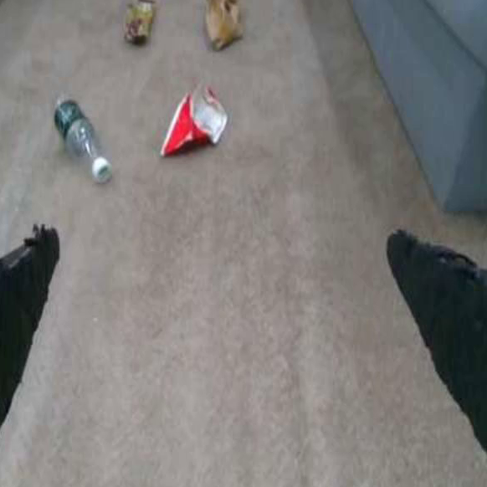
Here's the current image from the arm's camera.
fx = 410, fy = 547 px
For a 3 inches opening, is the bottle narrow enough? yes
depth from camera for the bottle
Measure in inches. ~29.6 inches
